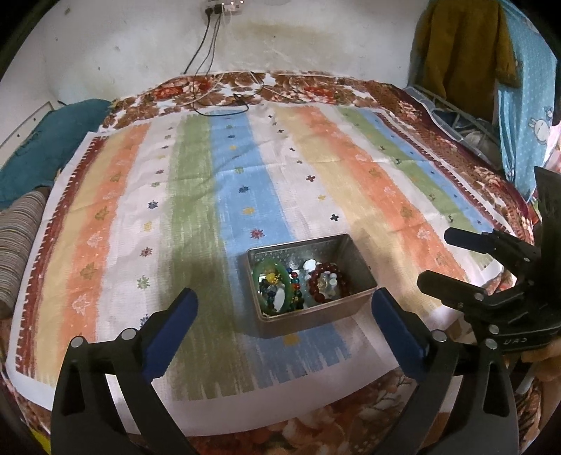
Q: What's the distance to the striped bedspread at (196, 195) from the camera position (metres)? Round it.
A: 0.39
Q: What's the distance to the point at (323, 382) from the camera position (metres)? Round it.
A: 0.20
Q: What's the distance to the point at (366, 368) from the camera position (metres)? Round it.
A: 0.21
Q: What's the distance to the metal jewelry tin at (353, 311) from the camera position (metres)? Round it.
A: 0.26
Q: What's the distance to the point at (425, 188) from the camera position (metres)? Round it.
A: 0.50
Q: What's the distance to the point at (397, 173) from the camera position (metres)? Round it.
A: 0.53
